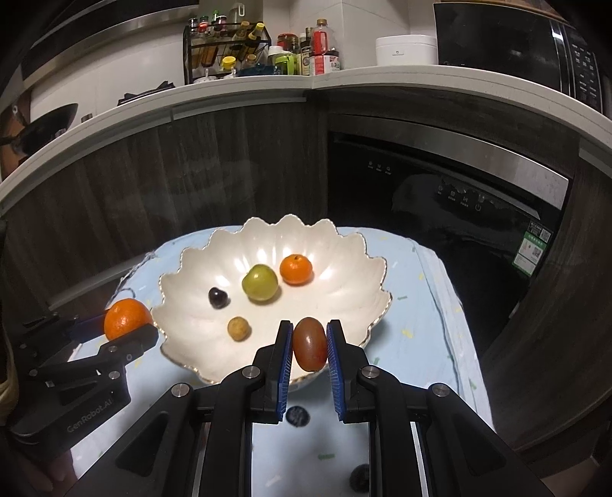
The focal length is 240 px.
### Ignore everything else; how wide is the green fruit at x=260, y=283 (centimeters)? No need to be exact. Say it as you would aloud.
four centimetres

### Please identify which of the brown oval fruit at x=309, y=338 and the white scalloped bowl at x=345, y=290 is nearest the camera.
the brown oval fruit

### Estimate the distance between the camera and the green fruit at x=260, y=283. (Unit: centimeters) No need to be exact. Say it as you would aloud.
twenty-nine centimetres

